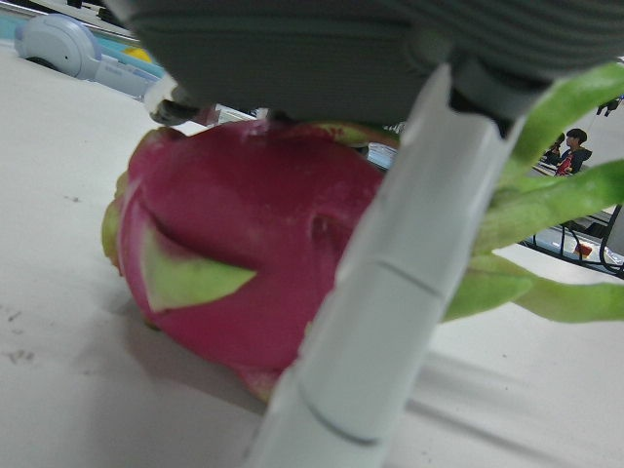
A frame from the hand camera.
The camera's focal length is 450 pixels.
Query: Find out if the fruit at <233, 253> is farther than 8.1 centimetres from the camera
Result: yep
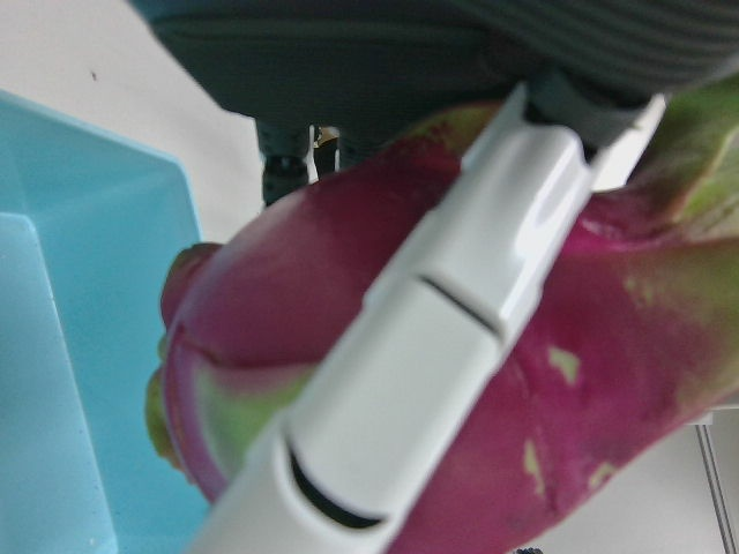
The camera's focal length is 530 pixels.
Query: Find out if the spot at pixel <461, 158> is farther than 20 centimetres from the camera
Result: nope
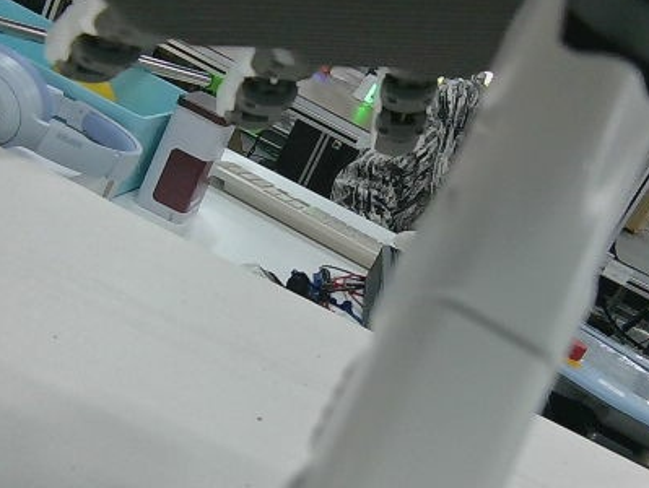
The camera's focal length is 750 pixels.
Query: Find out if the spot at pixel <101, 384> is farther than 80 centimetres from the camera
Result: nope
